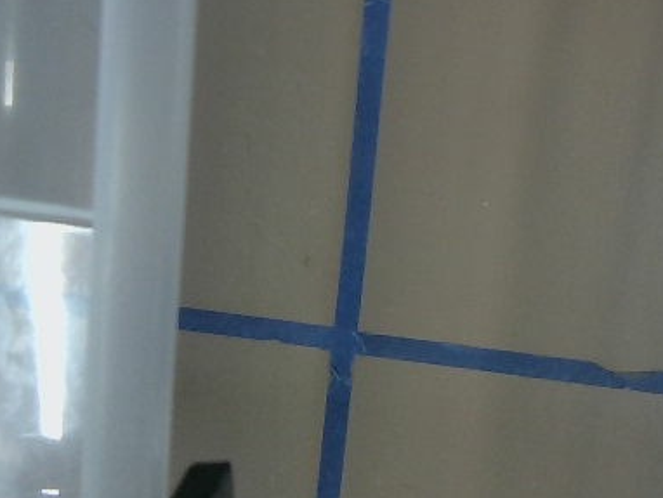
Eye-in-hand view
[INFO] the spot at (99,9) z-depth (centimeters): 31
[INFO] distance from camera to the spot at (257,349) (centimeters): 34
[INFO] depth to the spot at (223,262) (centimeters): 33
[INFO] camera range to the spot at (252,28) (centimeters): 31
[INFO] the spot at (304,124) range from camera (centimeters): 31
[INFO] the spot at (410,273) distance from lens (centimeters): 32
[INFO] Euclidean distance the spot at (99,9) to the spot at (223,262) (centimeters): 11
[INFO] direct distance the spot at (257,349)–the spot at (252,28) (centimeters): 13
